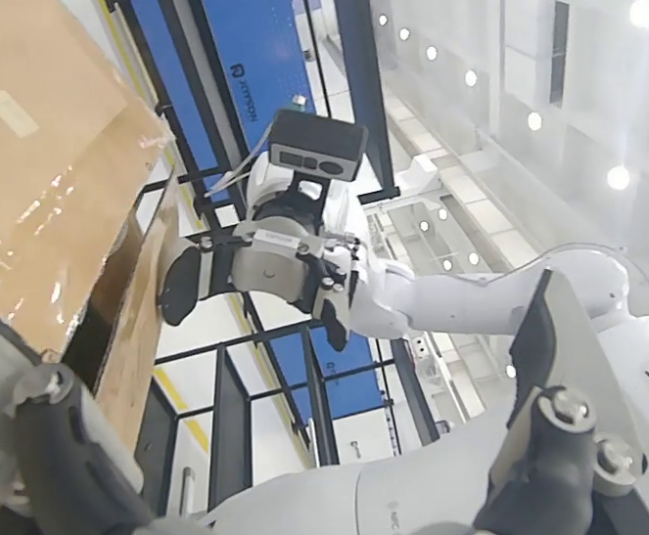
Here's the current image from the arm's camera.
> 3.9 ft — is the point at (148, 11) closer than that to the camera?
No.
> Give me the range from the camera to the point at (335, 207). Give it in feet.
~1.4 ft.
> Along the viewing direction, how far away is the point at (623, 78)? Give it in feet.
~14.7 ft.
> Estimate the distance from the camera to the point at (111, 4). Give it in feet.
~8.5 ft.
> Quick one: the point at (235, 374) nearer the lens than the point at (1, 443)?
No.
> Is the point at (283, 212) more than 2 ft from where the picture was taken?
No.
